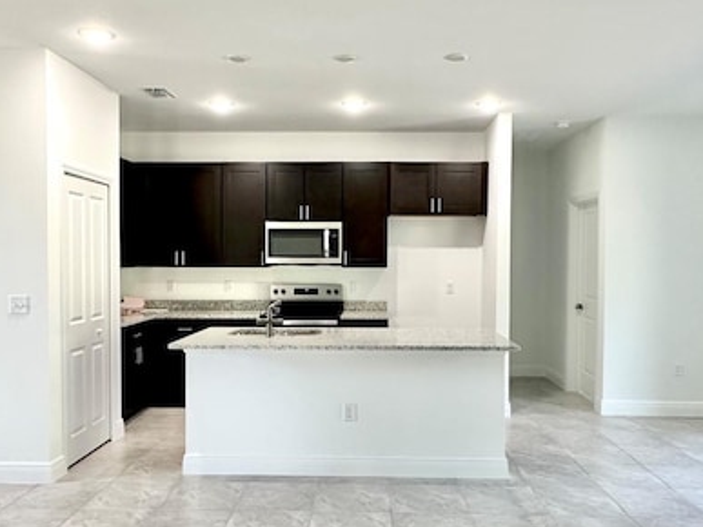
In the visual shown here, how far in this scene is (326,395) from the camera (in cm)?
389

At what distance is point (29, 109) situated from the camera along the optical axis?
3677 mm

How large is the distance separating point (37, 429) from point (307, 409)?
1717 mm

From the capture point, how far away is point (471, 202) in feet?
18.9

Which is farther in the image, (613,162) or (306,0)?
(613,162)

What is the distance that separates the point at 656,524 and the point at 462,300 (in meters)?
3.18

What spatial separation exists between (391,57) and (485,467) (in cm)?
272

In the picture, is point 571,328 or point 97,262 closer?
point 97,262

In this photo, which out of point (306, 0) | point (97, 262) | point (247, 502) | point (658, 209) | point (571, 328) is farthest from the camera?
point (571, 328)

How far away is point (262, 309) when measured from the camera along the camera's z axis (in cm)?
600

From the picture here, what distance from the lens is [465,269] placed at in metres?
6.11

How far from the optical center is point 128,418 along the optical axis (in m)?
5.10

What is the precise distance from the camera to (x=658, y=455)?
4.27 m

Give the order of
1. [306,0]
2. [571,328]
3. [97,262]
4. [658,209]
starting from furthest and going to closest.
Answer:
[571,328] > [658,209] > [97,262] > [306,0]

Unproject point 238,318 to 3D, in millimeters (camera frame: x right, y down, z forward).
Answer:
(-1094, 543, 5692)

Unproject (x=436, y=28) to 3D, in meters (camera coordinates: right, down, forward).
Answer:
(0.47, -1.29, 3.22)

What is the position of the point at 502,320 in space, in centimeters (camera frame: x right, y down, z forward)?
(132, 50, 508)

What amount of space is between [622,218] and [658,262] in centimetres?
51

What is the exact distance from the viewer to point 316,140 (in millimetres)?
5950

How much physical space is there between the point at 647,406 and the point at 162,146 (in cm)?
531

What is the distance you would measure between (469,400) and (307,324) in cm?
220

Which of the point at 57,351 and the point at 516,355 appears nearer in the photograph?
the point at 57,351

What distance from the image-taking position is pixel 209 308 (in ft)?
19.9
